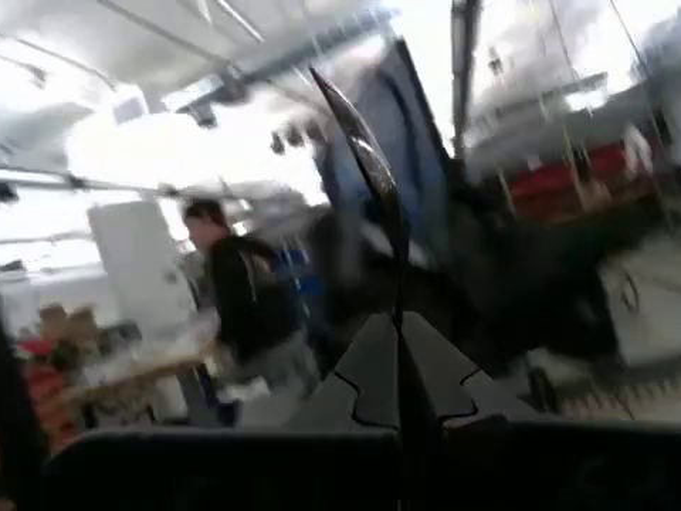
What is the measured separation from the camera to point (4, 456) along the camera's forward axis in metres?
0.41

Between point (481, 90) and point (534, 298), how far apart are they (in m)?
4.09

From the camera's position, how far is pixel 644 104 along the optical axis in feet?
12.47

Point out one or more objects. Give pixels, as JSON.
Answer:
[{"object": "dark spoon", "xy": [355, 121]}]

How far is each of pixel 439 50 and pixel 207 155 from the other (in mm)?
2098

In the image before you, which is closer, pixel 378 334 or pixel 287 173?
pixel 378 334

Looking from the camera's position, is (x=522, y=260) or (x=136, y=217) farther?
(x=136, y=217)

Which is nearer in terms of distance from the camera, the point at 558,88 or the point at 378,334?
the point at 378,334

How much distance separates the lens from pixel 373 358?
8.1 centimetres

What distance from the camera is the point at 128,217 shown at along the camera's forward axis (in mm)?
3665

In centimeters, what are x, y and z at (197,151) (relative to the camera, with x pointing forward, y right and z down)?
(397.5, -123.7, -90.3)

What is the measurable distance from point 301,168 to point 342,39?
1120 mm

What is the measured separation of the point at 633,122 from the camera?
12.616ft

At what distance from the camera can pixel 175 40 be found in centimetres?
331.6

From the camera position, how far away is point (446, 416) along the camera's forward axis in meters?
0.06

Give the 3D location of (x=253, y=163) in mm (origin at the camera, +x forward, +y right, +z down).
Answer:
(4079, -774, -811)

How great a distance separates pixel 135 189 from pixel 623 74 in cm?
412.9

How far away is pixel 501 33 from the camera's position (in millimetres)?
3746
